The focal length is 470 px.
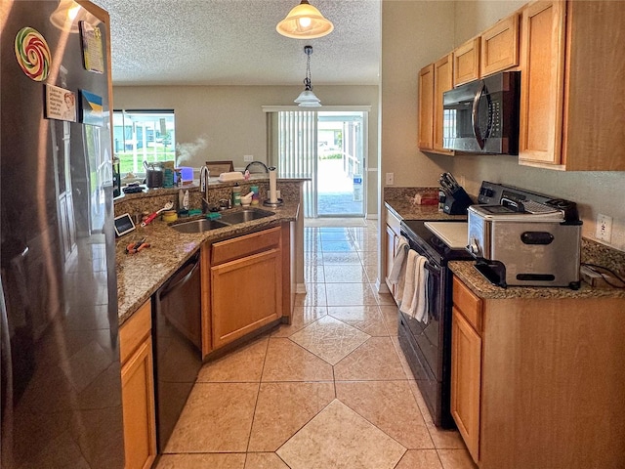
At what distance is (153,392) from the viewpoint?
1892 millimetres

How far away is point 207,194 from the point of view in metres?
3.46

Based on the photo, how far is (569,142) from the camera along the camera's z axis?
1.71m

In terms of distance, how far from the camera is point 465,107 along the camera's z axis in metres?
2.65

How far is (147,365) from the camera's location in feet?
5.94

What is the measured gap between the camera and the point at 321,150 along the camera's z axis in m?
8.70

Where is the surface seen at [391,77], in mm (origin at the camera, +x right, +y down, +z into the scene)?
(673, -1341, 3984)

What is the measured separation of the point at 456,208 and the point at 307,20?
1.62 m

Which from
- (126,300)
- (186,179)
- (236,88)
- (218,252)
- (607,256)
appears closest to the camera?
(126,300)

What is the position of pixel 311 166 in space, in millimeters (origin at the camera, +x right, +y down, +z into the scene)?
(-26, -1208, 8289)

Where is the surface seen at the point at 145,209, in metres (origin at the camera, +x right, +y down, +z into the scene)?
(-1.09, -0.16, 3.05)

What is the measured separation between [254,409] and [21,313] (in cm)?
176

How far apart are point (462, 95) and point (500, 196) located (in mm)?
683

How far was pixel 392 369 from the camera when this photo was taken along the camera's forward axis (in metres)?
2.87

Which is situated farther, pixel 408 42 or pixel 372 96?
pixel 372 96

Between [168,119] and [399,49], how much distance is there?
5.31 meters

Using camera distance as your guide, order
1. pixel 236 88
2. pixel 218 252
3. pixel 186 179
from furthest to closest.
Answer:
pixel 236 88, pixel 186 179, pixel 218 252

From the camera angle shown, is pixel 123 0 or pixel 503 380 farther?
pixel 123 0

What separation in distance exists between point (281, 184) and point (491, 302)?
2694 mm

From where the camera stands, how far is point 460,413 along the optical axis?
2.07 metres

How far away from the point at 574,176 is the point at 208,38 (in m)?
4.08

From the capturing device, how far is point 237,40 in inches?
198
